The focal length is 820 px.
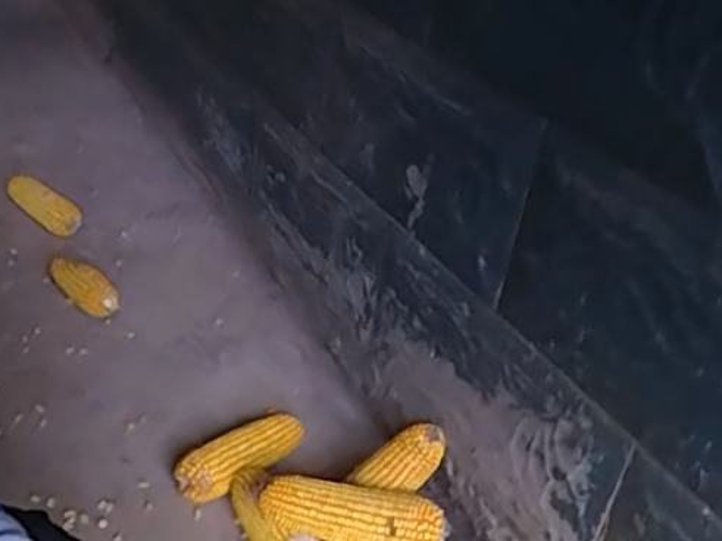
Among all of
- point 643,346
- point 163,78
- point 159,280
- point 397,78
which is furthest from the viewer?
point 163,78

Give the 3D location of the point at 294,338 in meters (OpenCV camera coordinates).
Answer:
(-0.096, 0.099, 1.195)

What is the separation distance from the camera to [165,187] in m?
1.552

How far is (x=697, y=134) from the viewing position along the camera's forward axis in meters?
0.521

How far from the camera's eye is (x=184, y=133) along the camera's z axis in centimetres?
151.6

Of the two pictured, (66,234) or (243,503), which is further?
(66,234)

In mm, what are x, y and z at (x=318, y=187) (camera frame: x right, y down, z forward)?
(-54, -105, 1045)

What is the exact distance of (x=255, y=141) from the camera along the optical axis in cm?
120.5

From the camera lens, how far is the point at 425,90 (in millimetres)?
786

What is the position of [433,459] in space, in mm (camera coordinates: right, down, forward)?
(76, 200, 868)

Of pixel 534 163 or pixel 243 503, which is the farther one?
pixel 243 503

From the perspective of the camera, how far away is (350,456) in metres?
1.028

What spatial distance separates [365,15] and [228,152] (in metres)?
0.506

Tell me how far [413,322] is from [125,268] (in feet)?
2.185

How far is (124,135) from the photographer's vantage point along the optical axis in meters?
1.750

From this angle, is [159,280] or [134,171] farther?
[134,171]

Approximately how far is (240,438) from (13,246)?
62.3cm

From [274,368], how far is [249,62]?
0.436 meters

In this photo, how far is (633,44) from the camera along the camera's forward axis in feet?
1.739

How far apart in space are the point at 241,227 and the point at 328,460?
0.497 metres

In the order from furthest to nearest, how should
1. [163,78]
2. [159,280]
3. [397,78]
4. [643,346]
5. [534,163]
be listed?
[163,78] > [159,280] > [397,78] > [534,163] > [643,346]

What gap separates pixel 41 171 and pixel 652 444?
132.5 cm

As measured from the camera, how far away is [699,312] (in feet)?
1.858
